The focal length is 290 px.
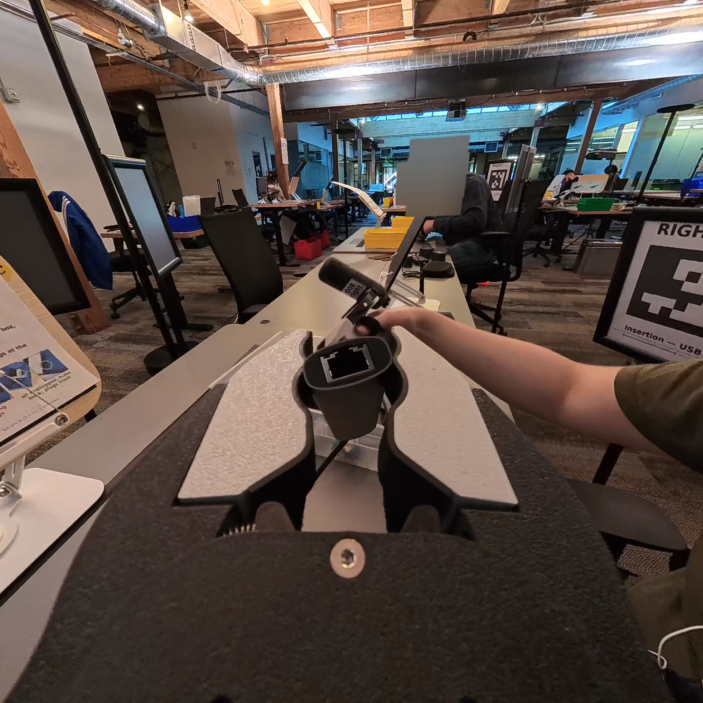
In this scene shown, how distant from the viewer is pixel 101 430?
520 millimetres

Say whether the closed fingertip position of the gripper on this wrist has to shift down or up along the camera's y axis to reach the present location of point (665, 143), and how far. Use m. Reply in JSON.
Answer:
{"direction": "up", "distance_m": 3.298}

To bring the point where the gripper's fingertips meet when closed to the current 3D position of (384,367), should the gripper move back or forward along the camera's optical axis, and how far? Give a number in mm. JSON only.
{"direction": "back", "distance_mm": 45}

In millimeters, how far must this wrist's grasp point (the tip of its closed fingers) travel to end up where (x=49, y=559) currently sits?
466

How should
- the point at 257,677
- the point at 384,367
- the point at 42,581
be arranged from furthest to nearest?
the point at 42,581 > the point at 384,367 > the point at 257,677

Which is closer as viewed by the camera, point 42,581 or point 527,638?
point 527,638

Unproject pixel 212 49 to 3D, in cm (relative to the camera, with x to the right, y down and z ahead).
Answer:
(-194.2, -422.4, 412.1)

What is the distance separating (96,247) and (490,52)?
571.6 centimetres

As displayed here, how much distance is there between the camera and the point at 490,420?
0.08 metres

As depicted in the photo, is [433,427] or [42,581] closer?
[433,427]

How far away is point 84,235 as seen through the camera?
246.7 cm

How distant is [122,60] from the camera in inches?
190.24

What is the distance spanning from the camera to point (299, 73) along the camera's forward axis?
4.82m

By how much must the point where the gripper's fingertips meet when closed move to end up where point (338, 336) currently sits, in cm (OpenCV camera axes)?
(-1.7, -1.2, 25.9)

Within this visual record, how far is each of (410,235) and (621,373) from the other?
62.7cm

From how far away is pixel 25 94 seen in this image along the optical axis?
3.47 meters

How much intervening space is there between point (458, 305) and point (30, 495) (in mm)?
1152

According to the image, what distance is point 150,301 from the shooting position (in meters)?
1.89

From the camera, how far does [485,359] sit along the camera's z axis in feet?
1.40

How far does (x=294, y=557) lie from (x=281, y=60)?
6.89m

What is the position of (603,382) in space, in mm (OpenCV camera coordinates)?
(316, 39, 370)

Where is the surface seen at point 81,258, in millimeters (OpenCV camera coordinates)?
(-2322, -798, 2536)

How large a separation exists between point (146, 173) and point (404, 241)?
0.82 metres

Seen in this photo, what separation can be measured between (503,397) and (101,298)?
14.157 ft

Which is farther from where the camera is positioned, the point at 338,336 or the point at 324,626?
the point at 338,336

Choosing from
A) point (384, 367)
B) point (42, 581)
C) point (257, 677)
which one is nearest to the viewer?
point (257, 677)

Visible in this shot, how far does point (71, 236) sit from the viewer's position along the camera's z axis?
8.046 feet
